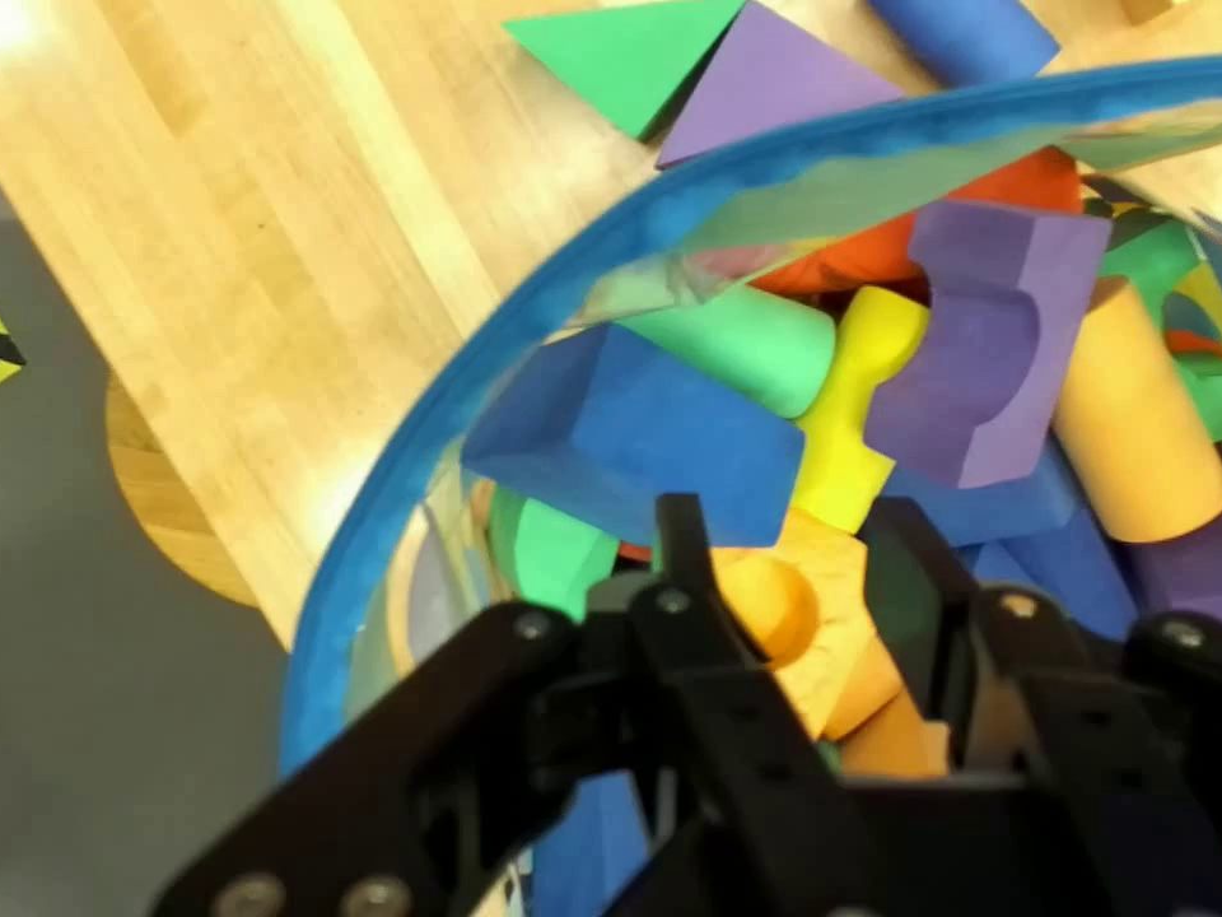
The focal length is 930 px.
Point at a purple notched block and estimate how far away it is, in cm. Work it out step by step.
Location: (973, 336)
Endpoints: (950, 486), (1017, 207)
Size in the image = √((1017 − 950)² + (486 − 207)²) = 287 px
Actual size ≈ 7.7 cm
Depth = focal length × actual size ÷ size in the image = 930 × 7.7 ÷ 287 = 25.0 cm
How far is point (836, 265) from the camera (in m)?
0.288
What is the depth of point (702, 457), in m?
0.257
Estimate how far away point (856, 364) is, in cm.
28.6
